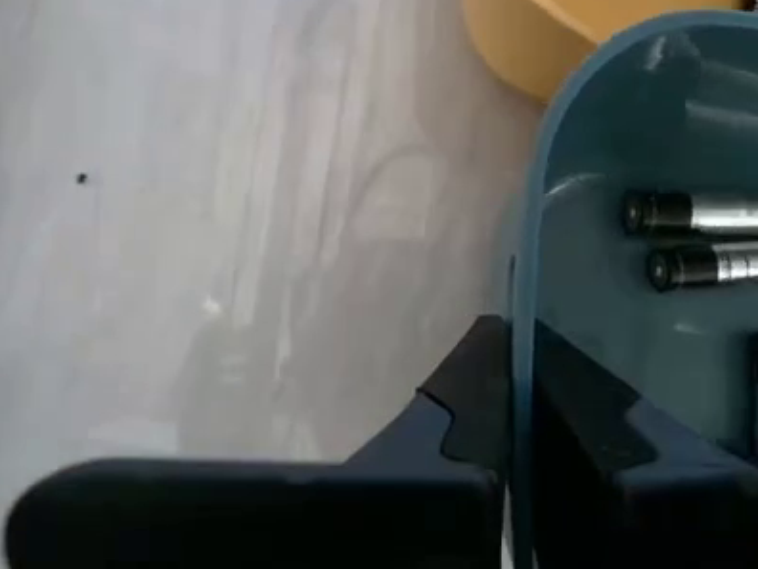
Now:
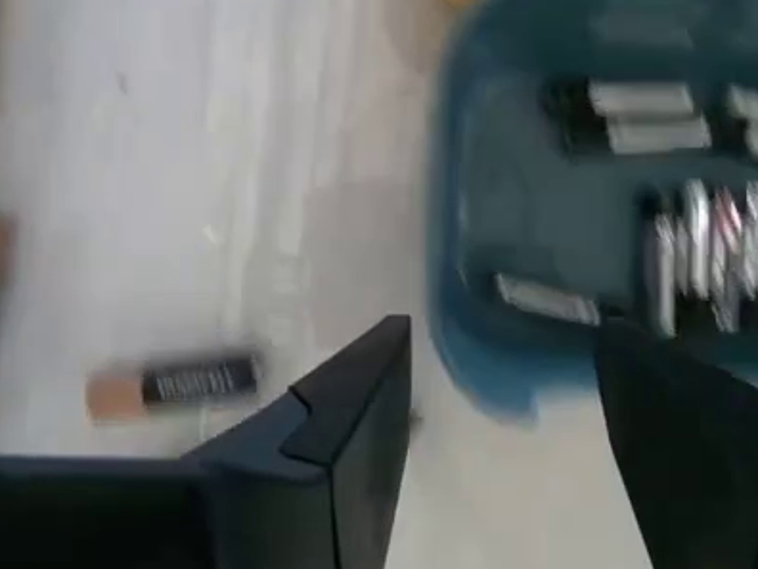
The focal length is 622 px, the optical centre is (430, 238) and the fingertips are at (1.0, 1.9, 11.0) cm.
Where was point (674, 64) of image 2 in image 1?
out of view
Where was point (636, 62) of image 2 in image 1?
[738, 171]
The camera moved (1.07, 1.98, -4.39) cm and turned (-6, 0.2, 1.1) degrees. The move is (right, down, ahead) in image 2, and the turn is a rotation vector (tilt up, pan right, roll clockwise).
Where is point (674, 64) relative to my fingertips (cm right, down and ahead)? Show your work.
In image 1: out of view, so can't triangulate
Depth by eye ≈ 17.9 cm
Right of the camera = (x - centre x) * depth / focal length = (674 - 430) * 17.9 / 622 = 7.0 cm
Down from the camera = (y - centre y) * depth / focal length = (64 - 238) * 17.9 / 622 = -5.0 cm
Offset = (right, down, depth) - fingertips = (7.0, -5.0, 17.9) - (1.0, 1.9, 11.0) = (6.0, -6.9, 6.9) cm
Would closing now pinch that exact spot? no
